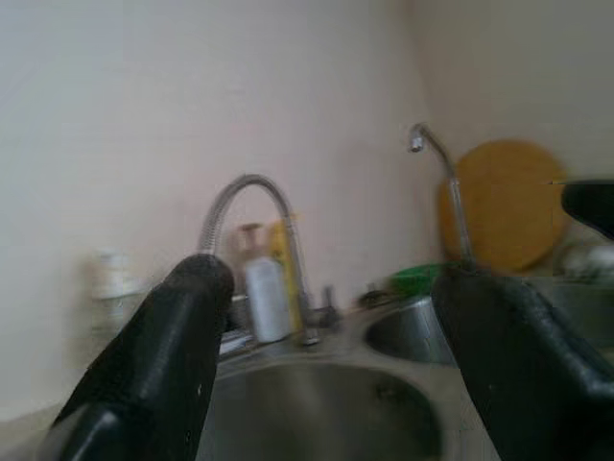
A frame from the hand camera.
Q1. Is it the case that the surface at 551,331 is closer to the camera than the surface at 473,20? Return a boolean.
A1. true

Q2. How far does the camera sit from the surface at 438,151 (millimeters)? Answer in a sentence.
A2. In camera coordinates, the surface at 438,151 has a depth of 827 millimeters.

Q3. Let me know the depth of the surface at 500,39. Give it in millimeters. Answer in a sentence.
A3. The z-distance from the camera to the surface at 500,39 is 862 millimeters.

Q4. closer one? the surface at 19,344 / the surface at 476,192
Answer in a sentence.
A4. The nearer to the camera, of the surface at 19,344 and the surface at 476,192, is the surface at 19,344.

Q5. Measure the surface at 551,331 to the surface at 476,192, straight line. Give it in millimeters. Answer in a sentence.
A5. The distance of the surface at 551,331 from the surface at 476,192 is about 887 millimeters.

Q6. Guess how far the surface at 322,325 is from the lens. Give it in millimeters. Answer in a sentence.
A6. The estimated depth of the surface at 322,325 from the camera is 628 millimeters.

